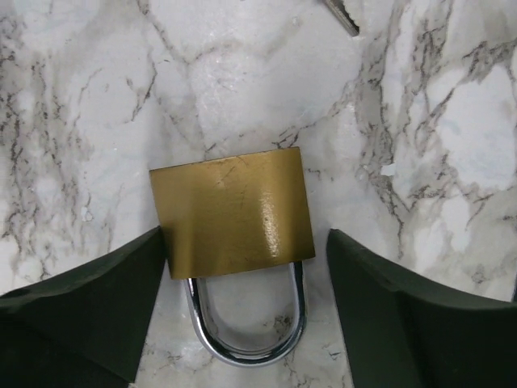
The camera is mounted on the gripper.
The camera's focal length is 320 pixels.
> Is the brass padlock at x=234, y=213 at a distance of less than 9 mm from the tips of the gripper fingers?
No.
